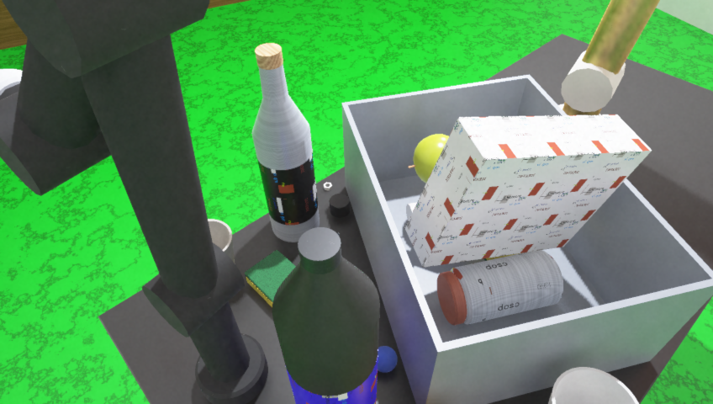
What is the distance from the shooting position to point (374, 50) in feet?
8.96

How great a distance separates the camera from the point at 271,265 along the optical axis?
67.3 cm

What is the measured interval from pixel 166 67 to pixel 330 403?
318mm

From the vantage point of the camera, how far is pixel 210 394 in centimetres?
53.9

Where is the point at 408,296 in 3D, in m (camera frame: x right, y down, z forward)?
(0.054, 0.100, 0.500)

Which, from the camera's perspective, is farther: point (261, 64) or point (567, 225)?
point (567, 225)

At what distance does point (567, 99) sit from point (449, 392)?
56.5 cm

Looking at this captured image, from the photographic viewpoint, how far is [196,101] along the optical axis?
7.879 feet

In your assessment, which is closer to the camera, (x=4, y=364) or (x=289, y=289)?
(x=289, y=289)

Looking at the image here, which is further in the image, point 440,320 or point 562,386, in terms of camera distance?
point 440,320

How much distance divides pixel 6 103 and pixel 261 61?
0.29m

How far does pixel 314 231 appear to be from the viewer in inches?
13.36

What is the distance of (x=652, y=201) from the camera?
783 millimetres

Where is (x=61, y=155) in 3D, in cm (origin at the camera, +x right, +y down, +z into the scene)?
(-18.6, -2.9, 30.0)

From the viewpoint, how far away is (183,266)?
37.2 centimetres

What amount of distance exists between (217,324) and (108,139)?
0.25 metres

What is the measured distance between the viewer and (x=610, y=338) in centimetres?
50.5
